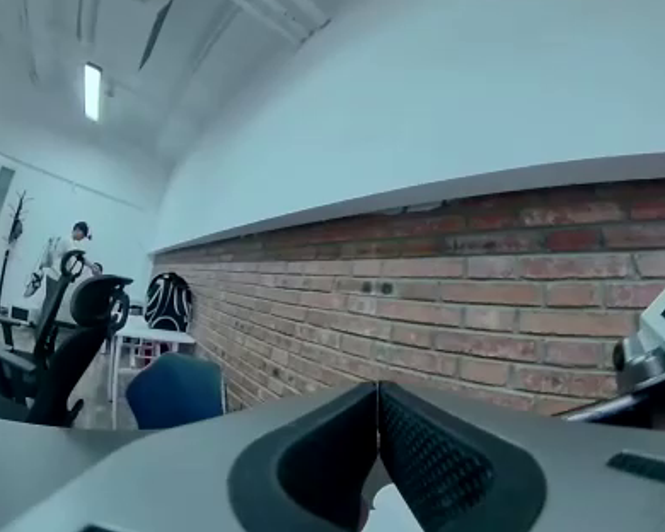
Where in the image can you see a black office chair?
[77, 338]

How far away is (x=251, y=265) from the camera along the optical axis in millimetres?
1335

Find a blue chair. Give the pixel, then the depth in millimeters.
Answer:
(171, 389), 976 millimeters

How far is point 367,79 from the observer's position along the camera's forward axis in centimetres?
81.5

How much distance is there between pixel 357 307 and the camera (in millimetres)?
777

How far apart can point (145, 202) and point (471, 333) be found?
15.988ft

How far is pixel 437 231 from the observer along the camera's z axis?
0.64m

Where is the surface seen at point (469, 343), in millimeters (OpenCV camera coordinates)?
(306, 180, 520)

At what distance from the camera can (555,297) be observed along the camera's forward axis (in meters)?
0.41

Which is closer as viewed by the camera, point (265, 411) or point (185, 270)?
point (265, 411)

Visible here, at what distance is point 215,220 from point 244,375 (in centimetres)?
89.7

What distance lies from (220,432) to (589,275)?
624 millimetres

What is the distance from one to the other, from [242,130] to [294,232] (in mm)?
1075

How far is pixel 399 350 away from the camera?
0.64 m

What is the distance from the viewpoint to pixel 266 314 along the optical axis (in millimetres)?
1125

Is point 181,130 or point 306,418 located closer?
point 306,418

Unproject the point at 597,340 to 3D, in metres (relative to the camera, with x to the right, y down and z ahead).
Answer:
(0.502, 0.153, 0.334)

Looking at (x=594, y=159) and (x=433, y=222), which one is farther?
(x=433, y=222)

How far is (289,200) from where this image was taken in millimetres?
945
